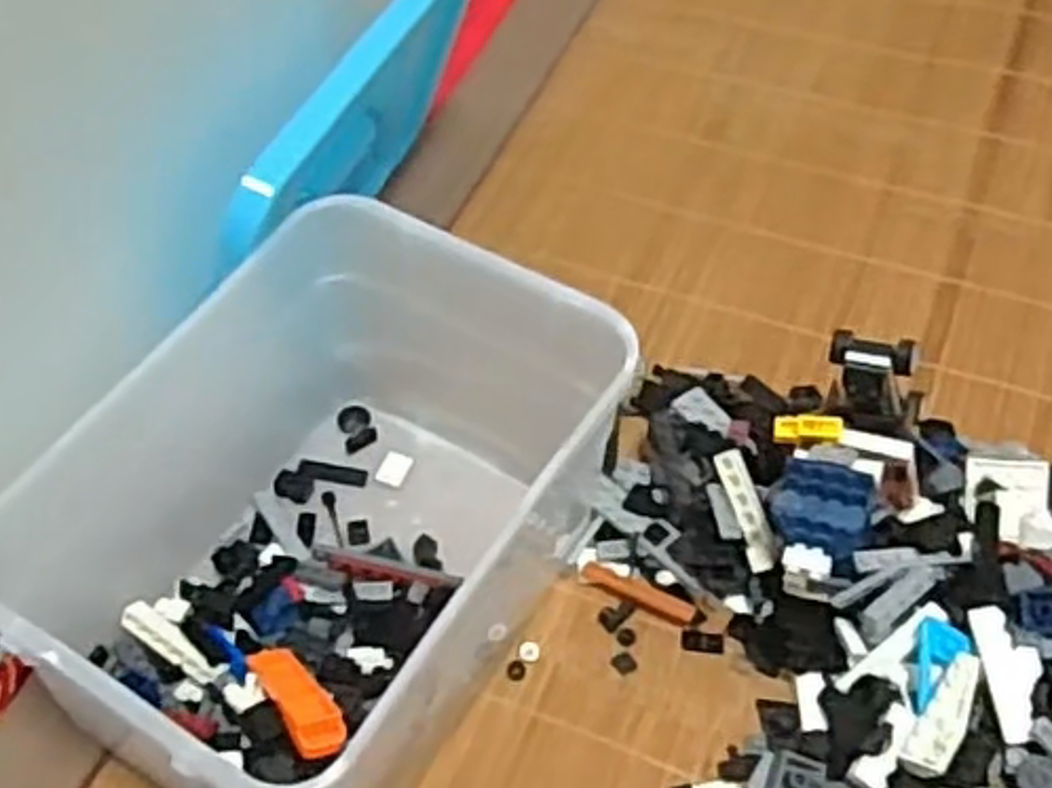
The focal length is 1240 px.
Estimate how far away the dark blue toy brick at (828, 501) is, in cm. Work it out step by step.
Edges: (766, 502), (877, 502)
Physical size ≈ 4.1 cm
Size in pixels = 877 − 766 = 111 px
Depth = focal length × physical size ÷ size in pixels = 1240 × 4.1 ÷ 111 = 45.8 cm
